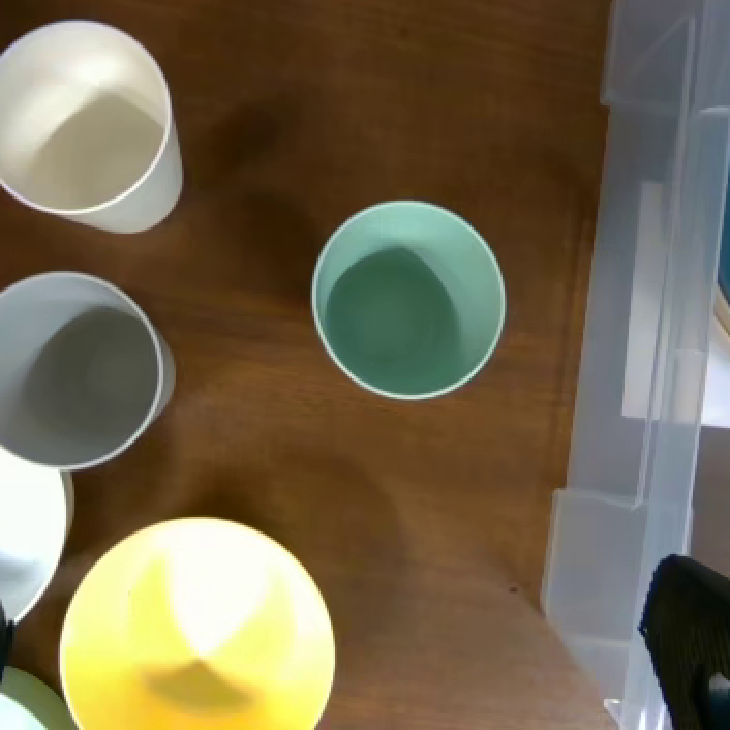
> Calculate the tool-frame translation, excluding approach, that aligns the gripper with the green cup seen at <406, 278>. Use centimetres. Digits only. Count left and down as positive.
(-3.7, 4.0)
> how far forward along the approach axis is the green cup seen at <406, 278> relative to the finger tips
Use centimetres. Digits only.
25.0
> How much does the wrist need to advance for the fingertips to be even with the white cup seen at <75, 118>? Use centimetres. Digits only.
26.6
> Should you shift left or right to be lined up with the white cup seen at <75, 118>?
left
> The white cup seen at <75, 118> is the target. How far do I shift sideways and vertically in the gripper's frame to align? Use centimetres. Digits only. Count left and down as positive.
(12.3, -3.5)
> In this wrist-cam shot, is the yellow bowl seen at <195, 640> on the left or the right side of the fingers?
left
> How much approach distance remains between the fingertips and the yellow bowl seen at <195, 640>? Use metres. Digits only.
0.169
